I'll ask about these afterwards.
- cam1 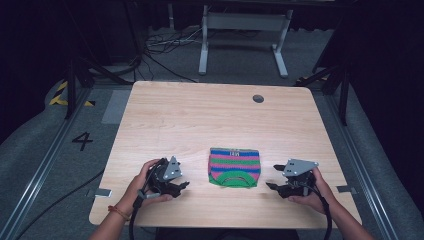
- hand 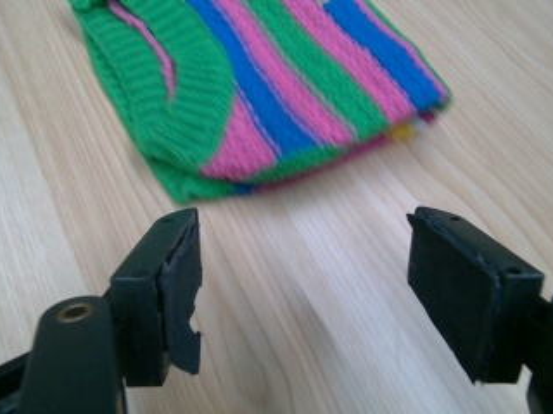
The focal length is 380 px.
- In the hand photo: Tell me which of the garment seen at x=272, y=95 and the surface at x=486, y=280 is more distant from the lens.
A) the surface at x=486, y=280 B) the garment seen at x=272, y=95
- B
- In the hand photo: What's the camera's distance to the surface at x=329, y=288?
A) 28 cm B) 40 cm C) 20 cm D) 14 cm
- D
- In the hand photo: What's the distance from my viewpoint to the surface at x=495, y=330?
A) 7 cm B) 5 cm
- A
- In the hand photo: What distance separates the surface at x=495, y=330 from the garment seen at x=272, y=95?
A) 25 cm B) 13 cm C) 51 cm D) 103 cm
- B
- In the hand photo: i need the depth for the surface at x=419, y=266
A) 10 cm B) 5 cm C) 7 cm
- A
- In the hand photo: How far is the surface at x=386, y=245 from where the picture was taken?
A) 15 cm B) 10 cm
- A
